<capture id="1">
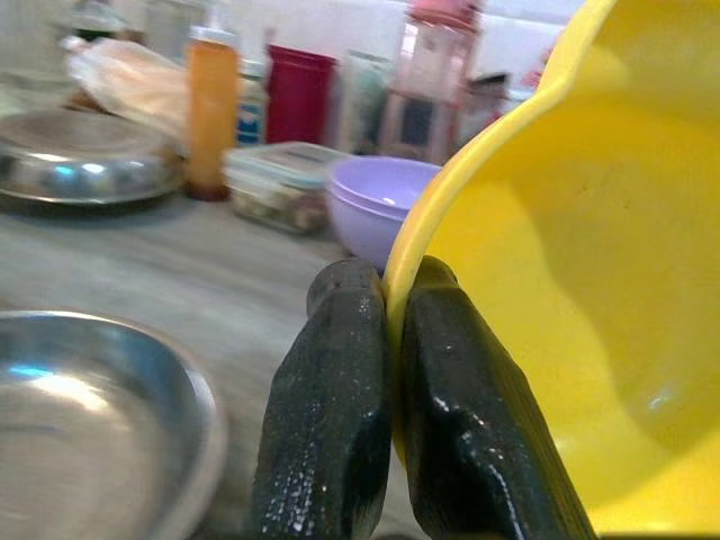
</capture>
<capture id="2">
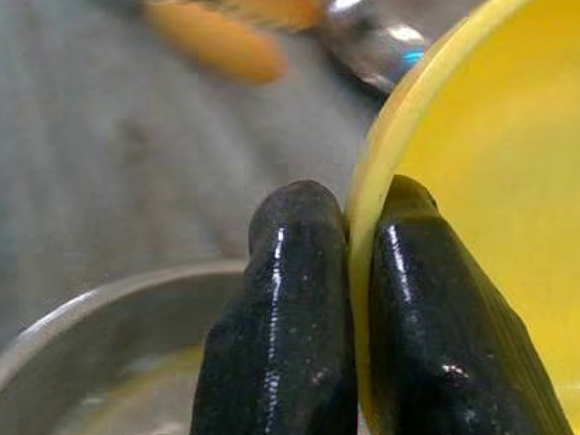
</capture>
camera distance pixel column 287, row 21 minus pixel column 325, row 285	30.7 centimetres
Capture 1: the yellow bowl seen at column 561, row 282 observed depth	13.1 centimetres
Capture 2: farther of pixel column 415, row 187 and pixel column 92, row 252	pixel column 92, row 252
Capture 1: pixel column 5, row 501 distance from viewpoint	14.8 centimetres
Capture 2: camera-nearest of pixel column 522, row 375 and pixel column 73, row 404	pixel column 522, row 375
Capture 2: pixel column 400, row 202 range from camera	7.8 centimetres
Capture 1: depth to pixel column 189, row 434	17.0 centimetres
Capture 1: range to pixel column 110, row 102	46.4 centimetres
